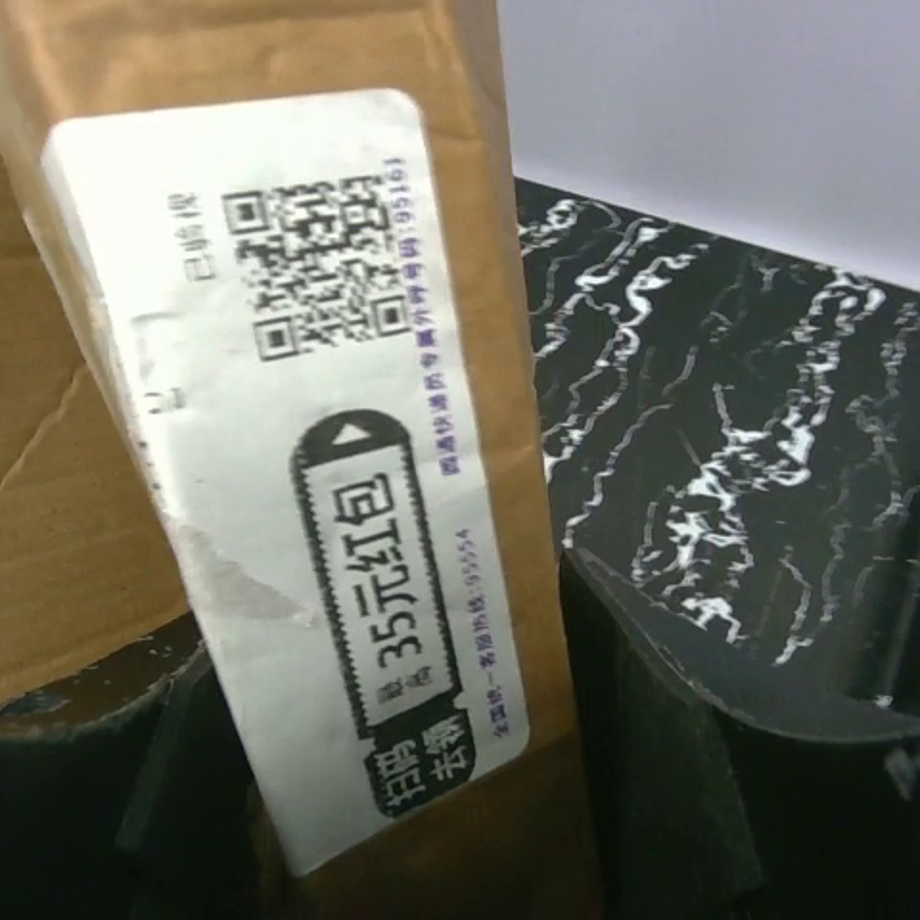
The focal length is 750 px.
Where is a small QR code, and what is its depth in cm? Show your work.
Location: (313, 244)
Edges: (301, 185), (333, 347)
Span in pixels = sqrt((333 - 301)^2 + (347 - 185)^2) = 165 px
Actual span ≈ 1.6 cm
Depth = focal length * actual span / span in pixels = 750 * 1.6 / 165 = 7.3 cm
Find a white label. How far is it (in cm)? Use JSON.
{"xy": [259, 238], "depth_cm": 7.0}
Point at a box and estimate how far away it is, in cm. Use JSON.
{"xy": [263, 190], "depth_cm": 7.0}
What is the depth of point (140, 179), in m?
0.066
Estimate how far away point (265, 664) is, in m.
0.077
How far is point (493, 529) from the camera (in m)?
0.086
